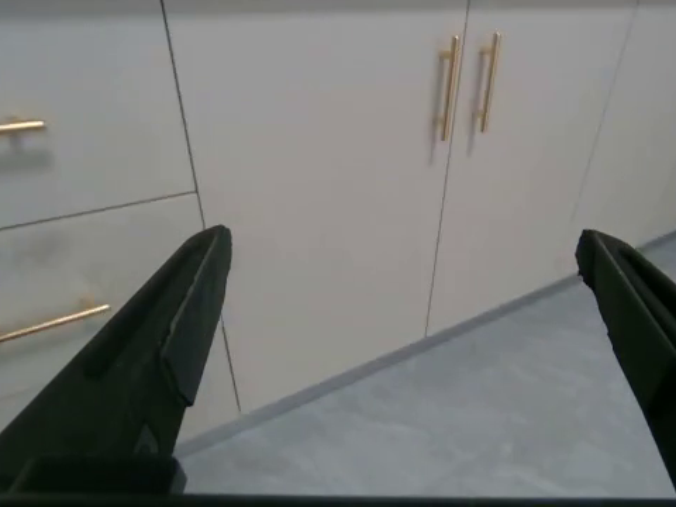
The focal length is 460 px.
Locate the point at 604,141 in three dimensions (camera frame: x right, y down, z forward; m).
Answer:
(0.577, -0.242, 0.947)

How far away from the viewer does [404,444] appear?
2.912 ft

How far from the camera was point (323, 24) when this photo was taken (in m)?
0.539

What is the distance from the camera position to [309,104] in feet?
1.923

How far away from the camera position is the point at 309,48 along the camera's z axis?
21.58 inches

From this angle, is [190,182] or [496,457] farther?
[496,457]

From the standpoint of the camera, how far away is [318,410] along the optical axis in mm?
938

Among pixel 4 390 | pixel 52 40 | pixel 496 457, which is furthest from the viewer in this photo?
pixel 496 457

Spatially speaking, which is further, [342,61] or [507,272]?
[507,272]

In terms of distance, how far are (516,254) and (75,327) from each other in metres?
0.843

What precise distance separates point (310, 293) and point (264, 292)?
0.084m

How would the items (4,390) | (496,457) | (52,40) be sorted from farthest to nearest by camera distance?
1. (496,457)
2. (4,390)
3. (52,40)

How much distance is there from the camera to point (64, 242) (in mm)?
537

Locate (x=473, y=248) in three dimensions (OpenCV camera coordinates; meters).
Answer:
(0.279, -0.009, 0.923)

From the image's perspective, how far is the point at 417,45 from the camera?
0.612m

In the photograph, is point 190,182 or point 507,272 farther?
point 507,272

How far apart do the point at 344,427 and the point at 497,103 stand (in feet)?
2.185

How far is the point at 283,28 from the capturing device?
52.3cm

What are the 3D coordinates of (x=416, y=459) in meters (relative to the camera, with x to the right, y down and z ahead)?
(0.151, 0.396, 0.868)

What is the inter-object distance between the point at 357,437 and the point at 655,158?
3.236 ft

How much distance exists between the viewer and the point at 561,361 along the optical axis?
1.046m

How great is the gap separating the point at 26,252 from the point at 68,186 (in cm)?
8.9

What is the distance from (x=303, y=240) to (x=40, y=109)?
0.356 metres
